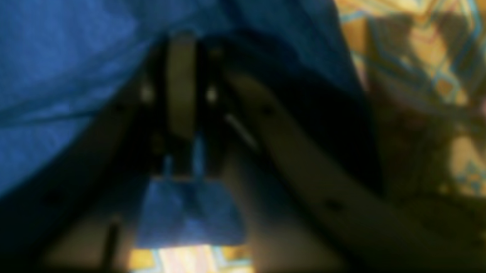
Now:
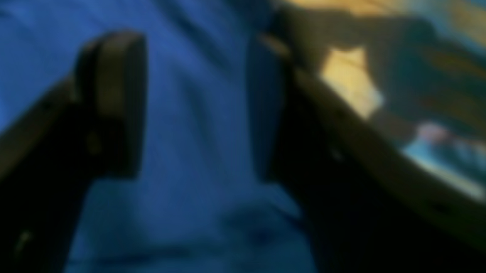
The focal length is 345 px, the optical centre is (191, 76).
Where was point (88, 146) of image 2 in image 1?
on the gripper
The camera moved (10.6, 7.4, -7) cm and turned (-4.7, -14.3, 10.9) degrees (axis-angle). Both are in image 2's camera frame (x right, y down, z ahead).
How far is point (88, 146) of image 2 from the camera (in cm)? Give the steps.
Same point in image 1: it moves with the camera, so can't triangulate
Depth: about 9.3 cm
